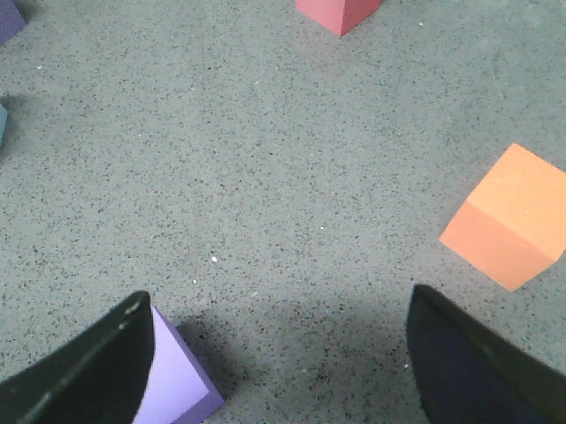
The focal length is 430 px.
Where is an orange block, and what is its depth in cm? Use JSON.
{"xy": [508, 229], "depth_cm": 26.4}
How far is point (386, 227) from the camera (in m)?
0.33
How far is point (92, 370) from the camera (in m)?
0.08
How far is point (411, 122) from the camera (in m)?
0.38
